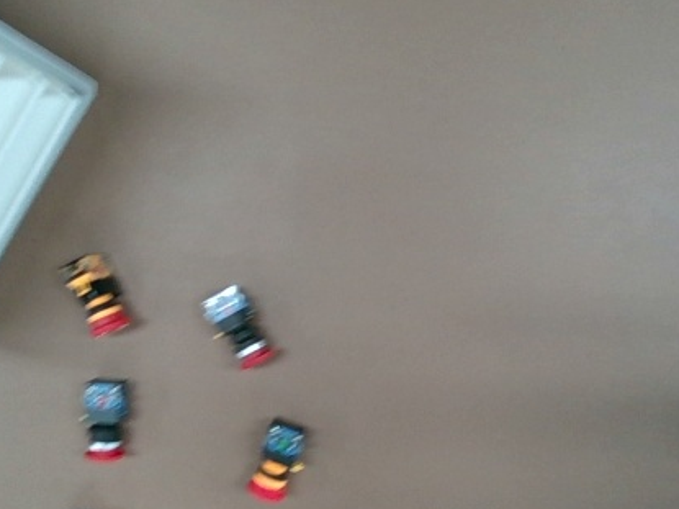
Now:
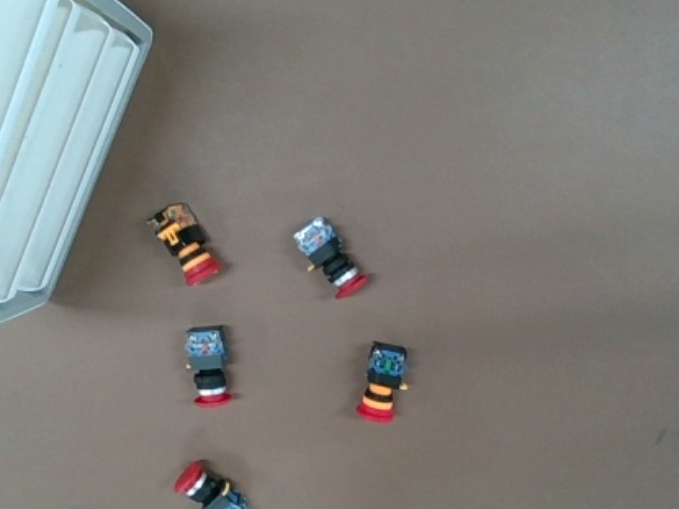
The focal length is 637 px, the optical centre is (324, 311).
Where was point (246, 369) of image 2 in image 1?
[143, 427]
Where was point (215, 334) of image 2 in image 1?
[114, 388]
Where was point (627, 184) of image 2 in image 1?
[544, 293]
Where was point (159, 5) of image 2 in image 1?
[106, 62]
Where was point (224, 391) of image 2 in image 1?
[118, 448]
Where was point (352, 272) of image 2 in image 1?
[259, 344]
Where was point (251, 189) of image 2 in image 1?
[172, 248]
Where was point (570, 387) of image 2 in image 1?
[470, 489]
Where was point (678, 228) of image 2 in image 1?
[592, 343]
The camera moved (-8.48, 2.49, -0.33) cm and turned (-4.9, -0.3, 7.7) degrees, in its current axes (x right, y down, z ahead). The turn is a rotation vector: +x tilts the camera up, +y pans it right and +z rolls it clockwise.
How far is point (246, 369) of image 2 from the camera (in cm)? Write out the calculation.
Match in image 1: (143, 427)
Lens distortion: small
Without the rotation = (143, 427) rotated by (4.9, 0.3, -7.7) degrees = (162, 394)
Parallax in x = 162 - 246 = -84 px
Pixels from centre = 162 - 324 = -162 px
Depth = (focal length * move right - pixels from centre * move ahead) / parallax = (637 * (-8.48) - (-162) * (-0.33)) / (-84) = (-5401.76 - 53.46) / (-84) = -5455.22 / (-84) = 64.9 cm
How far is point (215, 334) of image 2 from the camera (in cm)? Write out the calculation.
Match in image 1: (114, 388)
Lens distortion: small
Without the rotation = (114, 388) rotated by (4.9, 0.3, -7.7) degrees = (128, 360)
Parallax in x = 128 - 215 = -87 px
Pixels from centre = 128 - 324 = -196 px
Depth = (focal length * move right - pixels from centre * move ahead) / parallax = (637 * (-8.48) - (-196) * (-0.33)) / (-87) = (-5401.76 - 64.68) / (-87) = -5466.44 / (-87) = 62.8 cm
